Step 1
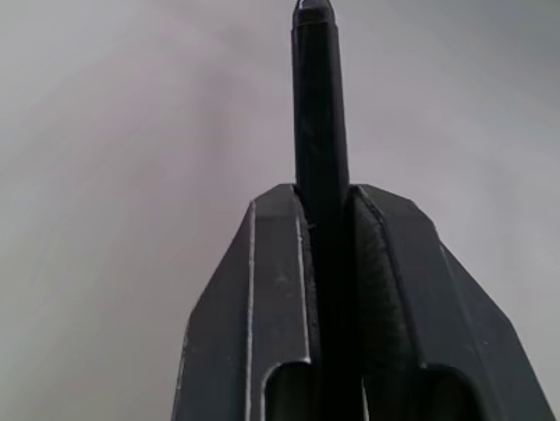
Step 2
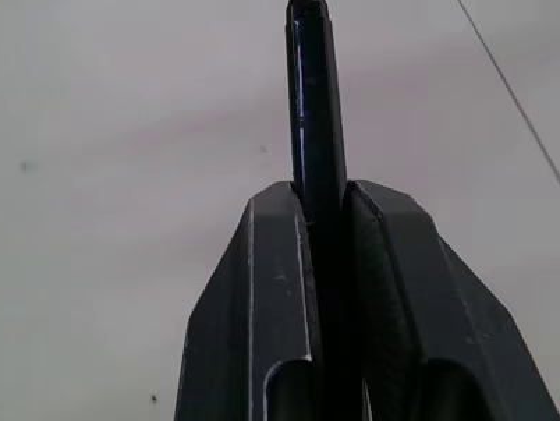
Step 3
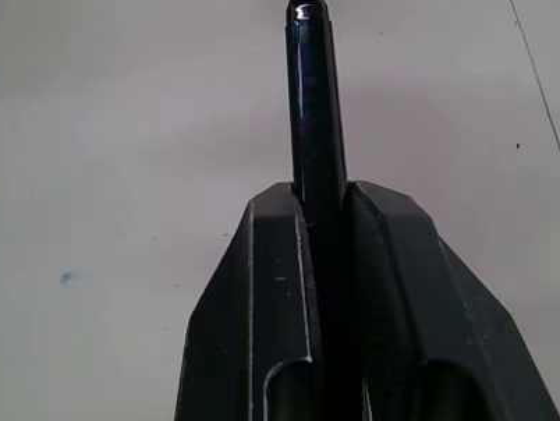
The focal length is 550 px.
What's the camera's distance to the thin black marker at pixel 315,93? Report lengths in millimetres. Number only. 98
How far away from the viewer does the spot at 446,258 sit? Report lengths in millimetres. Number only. 72
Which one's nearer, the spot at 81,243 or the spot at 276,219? spot at 276,219
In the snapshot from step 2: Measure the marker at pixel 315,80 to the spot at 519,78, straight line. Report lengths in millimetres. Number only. 203
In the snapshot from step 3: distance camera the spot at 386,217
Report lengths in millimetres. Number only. 77
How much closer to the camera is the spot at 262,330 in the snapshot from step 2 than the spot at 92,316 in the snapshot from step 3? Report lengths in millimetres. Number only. 118
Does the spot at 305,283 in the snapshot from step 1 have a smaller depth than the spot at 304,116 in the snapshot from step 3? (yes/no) yes
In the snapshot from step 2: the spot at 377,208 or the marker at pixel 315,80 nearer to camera spot at 377,208
